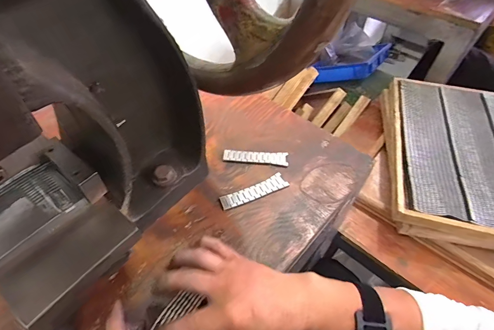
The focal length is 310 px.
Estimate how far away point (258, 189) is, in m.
0.405
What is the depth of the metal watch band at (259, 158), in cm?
44.1
